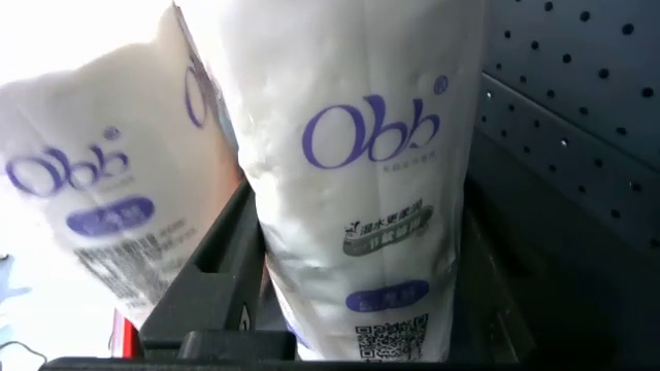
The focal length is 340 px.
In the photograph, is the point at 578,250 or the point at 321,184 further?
the point at 578,250

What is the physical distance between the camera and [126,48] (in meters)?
0.089

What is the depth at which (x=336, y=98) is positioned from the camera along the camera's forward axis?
67 millimetres

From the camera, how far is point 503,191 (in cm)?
24.8

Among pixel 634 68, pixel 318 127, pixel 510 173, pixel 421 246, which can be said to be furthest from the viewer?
pixel 510 173

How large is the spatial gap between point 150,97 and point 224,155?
0.156 feet

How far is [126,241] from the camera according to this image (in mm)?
117

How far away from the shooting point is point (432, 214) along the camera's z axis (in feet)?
0.286

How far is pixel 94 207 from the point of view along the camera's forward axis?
0.104m

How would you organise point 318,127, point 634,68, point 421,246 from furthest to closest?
point 634,68
point 421,246
point 318,127

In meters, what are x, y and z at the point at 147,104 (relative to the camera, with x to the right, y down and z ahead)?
(-0.052, -0.024, 0.099)

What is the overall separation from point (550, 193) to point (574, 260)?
54 millimetres

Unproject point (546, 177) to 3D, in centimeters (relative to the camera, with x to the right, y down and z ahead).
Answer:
(15.9, -0.6, 24.6)

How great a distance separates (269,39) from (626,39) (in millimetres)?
217

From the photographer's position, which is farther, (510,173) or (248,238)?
(510,173)

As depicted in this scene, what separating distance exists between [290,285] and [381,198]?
42 mm

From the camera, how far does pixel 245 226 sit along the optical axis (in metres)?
0.096

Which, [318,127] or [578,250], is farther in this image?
[578,250]

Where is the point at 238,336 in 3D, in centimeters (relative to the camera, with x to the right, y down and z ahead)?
(-1.7, 2.9, 6.5)

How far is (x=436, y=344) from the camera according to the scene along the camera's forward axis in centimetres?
11.7

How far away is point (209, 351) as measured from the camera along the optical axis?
63 mm

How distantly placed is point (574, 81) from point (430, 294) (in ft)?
0.634
